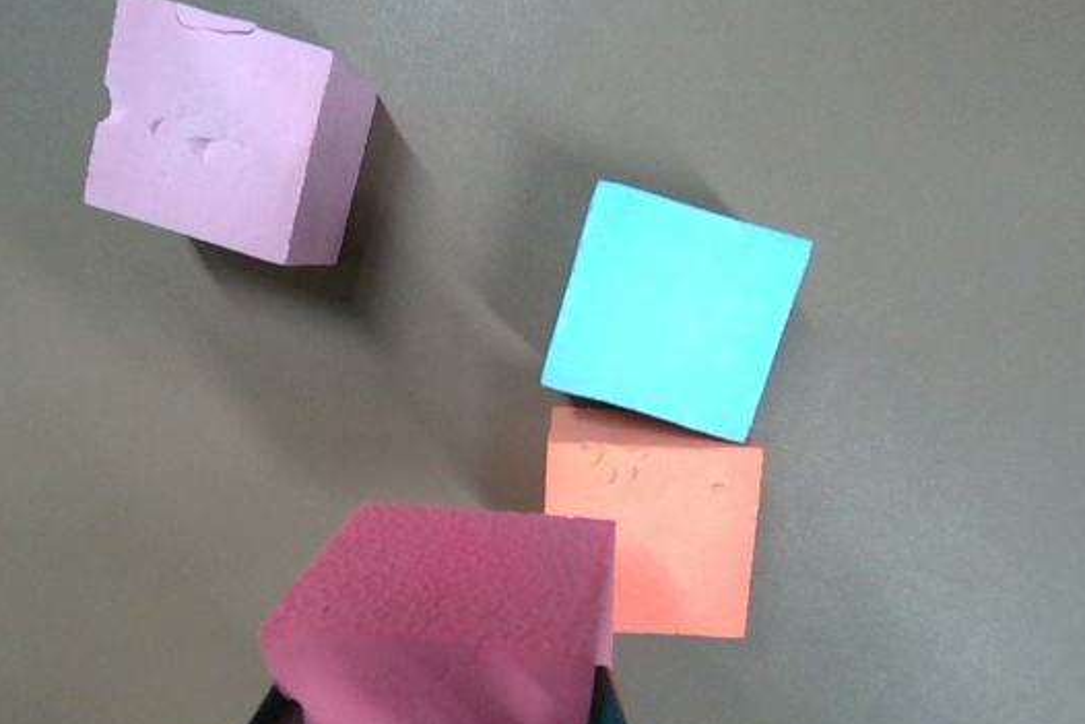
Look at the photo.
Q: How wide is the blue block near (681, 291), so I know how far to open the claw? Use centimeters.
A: 6.1 cm.
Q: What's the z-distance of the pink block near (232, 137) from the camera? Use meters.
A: 0.222 m.
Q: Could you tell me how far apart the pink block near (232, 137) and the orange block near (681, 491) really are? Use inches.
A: 6.4 in.
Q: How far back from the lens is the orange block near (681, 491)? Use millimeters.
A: 233 mm.
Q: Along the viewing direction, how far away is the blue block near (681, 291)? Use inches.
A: 8.7 in.
